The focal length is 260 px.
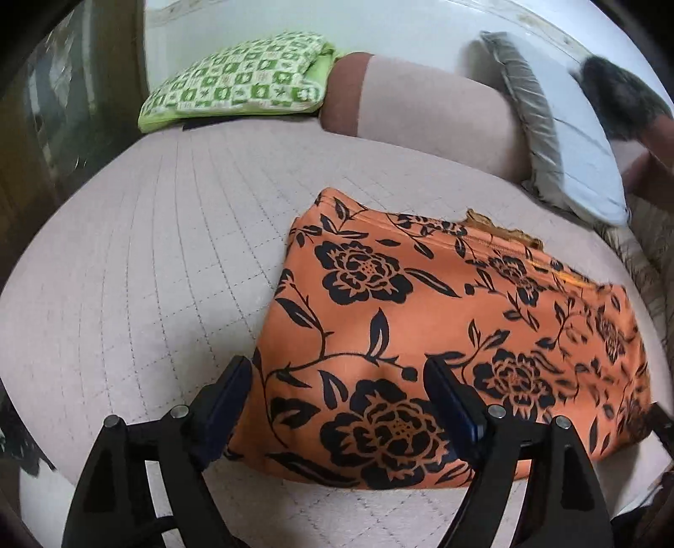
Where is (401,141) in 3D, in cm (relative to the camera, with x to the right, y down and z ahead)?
(14.3, -32.3, 49.5)

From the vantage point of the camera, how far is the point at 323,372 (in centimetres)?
13.3

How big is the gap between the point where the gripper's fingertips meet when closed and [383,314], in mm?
45

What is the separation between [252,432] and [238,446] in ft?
0.039

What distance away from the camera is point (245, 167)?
33.2 centimetres

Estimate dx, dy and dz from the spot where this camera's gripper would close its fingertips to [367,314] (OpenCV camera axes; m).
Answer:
(0.019, -0.019, 0.028)

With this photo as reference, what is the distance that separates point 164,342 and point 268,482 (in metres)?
0.121

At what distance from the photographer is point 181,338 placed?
0.163 m

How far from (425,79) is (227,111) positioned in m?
0.452

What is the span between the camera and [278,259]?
0.740 ft

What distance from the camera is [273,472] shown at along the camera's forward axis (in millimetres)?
109

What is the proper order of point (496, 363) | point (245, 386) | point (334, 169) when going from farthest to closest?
point (334, 169) > point (496, 363) > point (245, 386)

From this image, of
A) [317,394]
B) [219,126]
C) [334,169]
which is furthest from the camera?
[219,126]

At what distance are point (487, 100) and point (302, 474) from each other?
707 mm

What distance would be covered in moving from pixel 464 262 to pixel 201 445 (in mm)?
229

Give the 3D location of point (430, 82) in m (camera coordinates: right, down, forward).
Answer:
(0.212, -0.464, 0.419)

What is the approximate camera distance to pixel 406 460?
10.9 centimetres

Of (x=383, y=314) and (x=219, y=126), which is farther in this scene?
(x=219, y=126)

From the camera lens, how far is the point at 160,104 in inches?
15.62

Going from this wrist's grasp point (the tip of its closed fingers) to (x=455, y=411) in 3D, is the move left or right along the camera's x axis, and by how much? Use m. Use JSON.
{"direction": "right", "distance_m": 0.043}

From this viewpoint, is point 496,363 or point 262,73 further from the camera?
point 262,73

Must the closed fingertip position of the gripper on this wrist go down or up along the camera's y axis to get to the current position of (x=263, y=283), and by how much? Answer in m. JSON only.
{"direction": "up", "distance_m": 0.038}

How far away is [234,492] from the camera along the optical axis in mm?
107

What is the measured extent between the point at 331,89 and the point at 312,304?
1.868 ft

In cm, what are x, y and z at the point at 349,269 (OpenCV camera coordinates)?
(0.9, -1.3, 18.4)

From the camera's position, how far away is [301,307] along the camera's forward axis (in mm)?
159

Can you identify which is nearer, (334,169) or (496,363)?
(496,363)
